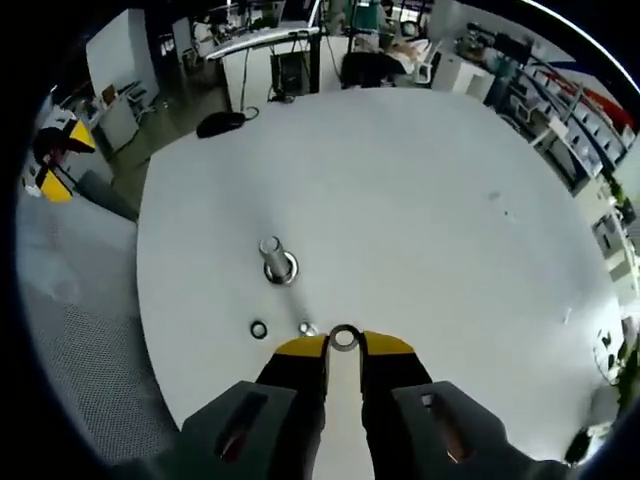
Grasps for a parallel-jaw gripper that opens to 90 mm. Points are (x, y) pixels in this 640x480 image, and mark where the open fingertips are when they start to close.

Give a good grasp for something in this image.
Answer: [[267, 293], [292, 232]]

